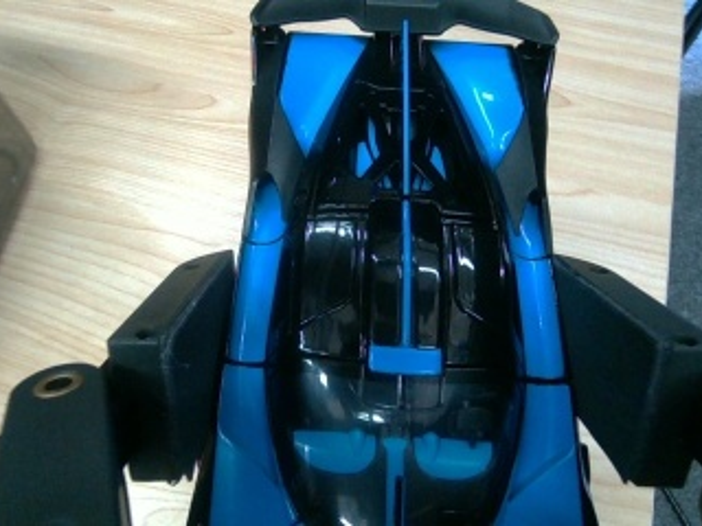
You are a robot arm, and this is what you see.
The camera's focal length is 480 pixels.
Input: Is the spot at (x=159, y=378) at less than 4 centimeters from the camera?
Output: No.
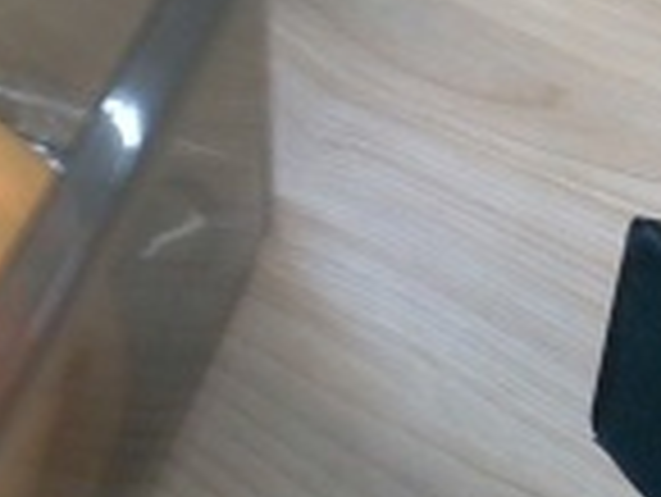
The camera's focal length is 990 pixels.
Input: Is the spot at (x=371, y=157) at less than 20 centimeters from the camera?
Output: No.
